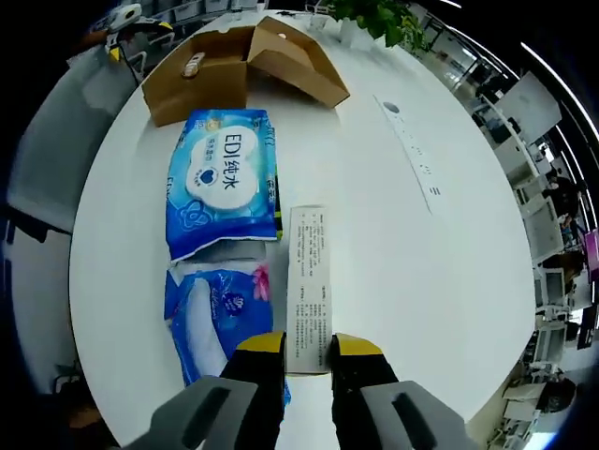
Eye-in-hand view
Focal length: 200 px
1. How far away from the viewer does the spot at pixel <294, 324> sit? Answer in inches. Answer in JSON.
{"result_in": 4.3}
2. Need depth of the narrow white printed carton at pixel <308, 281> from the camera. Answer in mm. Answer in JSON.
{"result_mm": 127}
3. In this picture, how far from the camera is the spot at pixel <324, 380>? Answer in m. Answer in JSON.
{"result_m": 0.169}
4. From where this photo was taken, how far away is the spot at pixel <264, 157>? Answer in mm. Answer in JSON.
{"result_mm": 185}
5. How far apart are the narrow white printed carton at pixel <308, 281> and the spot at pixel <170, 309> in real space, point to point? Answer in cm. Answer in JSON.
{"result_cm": 11.0}
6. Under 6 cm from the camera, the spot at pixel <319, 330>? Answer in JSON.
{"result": false}
